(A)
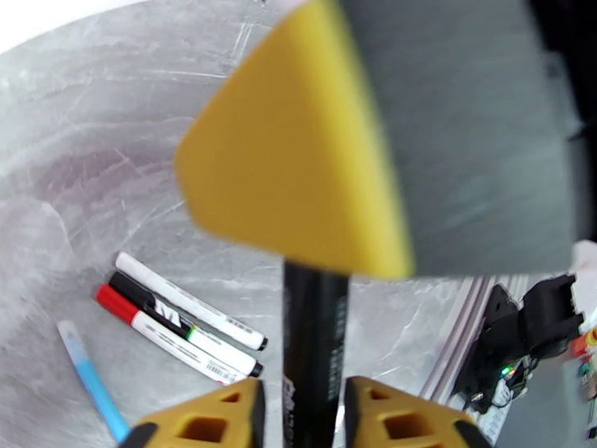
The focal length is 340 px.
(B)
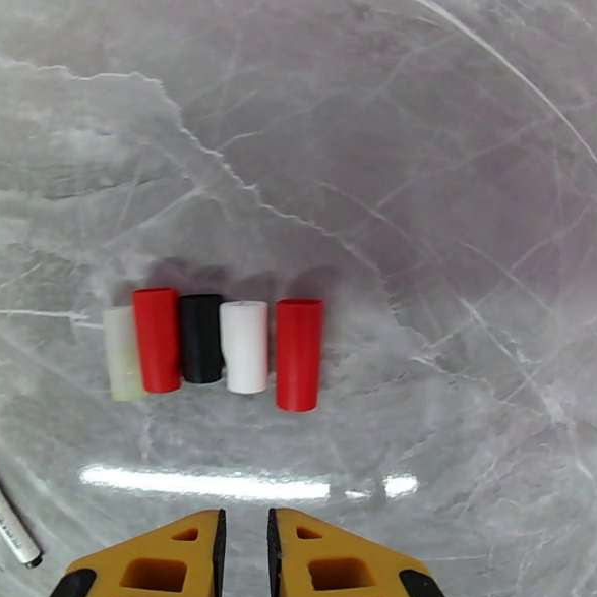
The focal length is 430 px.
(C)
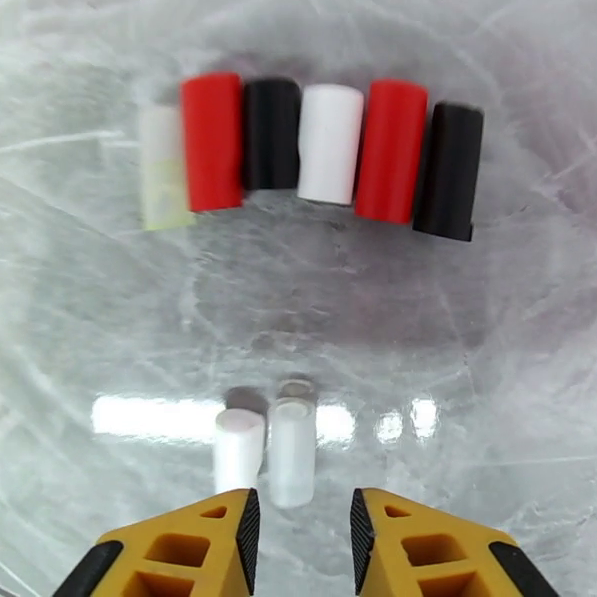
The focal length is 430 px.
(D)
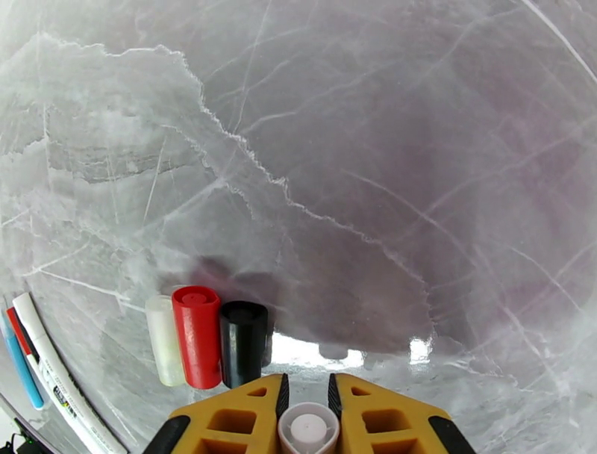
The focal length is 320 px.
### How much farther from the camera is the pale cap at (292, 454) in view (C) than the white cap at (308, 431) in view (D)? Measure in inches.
3.1 inches

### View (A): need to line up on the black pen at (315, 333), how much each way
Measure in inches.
0.0 inches left and 1.1 inches up

